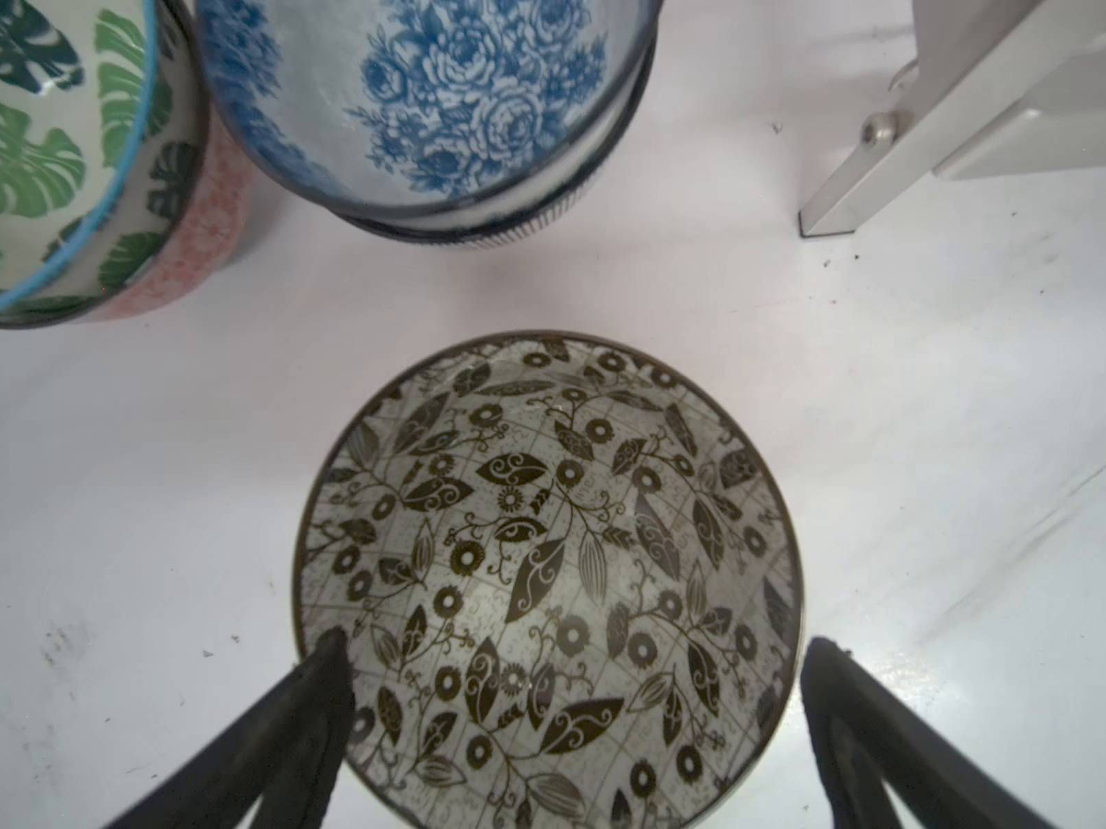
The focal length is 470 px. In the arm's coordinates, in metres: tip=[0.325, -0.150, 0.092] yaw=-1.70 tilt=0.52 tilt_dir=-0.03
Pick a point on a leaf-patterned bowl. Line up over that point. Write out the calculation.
Leaf-patterned bowl: at (549, 559)
Where the gripper would land: (587, 588)
Offset right in the image ≈ -0.012 m
Offset up in the image ≈ 0.008 m
Image right, in the arm's axes = (cos(yaw), sin(yaw)) = (cos(-1.70), sin(-1.70)) = (-0.129, -0.992)
Image up, in the arm's axes = (-sin(yaw), cos(yaw)) = (0.992, -0.129)
Move = offset right × image right + offset up × image up = -0.012 × (-0.129, -0.992) + 0.008 × (0.992, -0.129) = (0.009, 0.011) m
Goal = tip + move = (0.325, -0.150) + (0.009, 0.011) = (0.334, -0.139) m
Distance to move = √(0.009² + 0.011²) = 0.014 m
Lined up already (within 0.02 m)? 0.014 < 0.02, so yes
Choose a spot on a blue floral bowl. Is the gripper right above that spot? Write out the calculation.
Blue floral bowl: at (401, 108)
Where the gripper would land: (587, 588)
Offset right in the image ≈ -0.060 m
Offset up in the image ≈ 0.142 m
Image right, in the arm's axes = (cos(yaw), sin(yaw)) = (cos(-1.70), sin(-1.70)) = (-0.129, -0.992)
Image up, in the arm's axes = (-sin(yaw), cos(yaw)) = (0.992, -0.129)
Move = offset right × image right + offset up × image up = -0.060 × (-0.129, -0.992) + 0.142 × (0.992, -0.129) = (0.149, 0.041) m
Goal = tip + move = (0.325, -0.150) + (0.149, 0.041) = (0.474, -0.109) m
Distance to move = √(0.149² + 0.041²) = 0.155 m
Lined up (within 0.02 m)? 0.155 ≥ 0.02, so no
